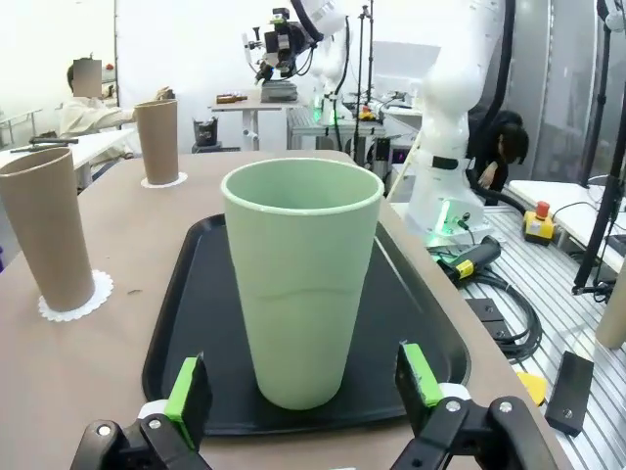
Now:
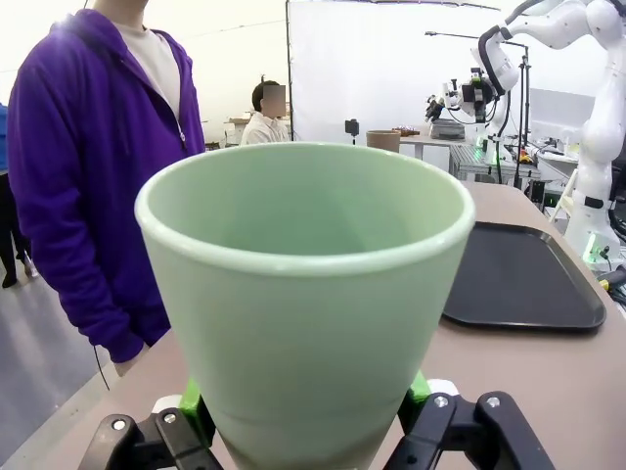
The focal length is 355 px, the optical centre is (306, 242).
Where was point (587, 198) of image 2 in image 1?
[435, 158]
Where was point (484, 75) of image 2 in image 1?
[293, 18]
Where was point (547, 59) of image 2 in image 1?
[391, 10]
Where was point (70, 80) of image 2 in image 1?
out of view
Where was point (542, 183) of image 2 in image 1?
[387, 140]
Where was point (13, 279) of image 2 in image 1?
out of view
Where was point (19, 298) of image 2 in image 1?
out of view
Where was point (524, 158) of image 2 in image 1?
[367, 115]
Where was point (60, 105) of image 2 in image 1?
out of view
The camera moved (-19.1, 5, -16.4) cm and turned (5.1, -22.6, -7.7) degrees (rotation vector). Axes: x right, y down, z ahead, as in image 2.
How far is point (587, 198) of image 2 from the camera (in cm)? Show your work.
In image 1: (435, 158)
Lens distortion: too large to triangulate
Depth by eye: about 72.5 cm
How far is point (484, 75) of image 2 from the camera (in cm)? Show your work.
In image 1: (293, 18)
Lens distortion: too large to triangulate
Depth by eye: about 79.8 cm
